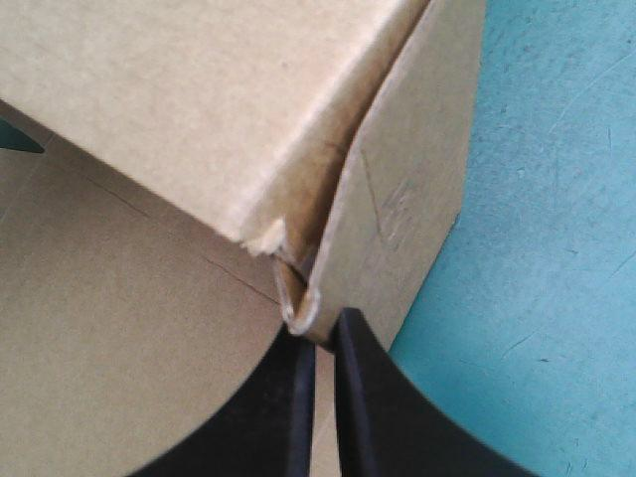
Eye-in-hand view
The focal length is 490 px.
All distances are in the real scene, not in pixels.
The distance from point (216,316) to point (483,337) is 5.6 in.
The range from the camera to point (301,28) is 3.3 in.
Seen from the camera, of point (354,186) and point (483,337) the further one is point (483,337).
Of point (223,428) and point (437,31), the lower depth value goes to point (223,428).
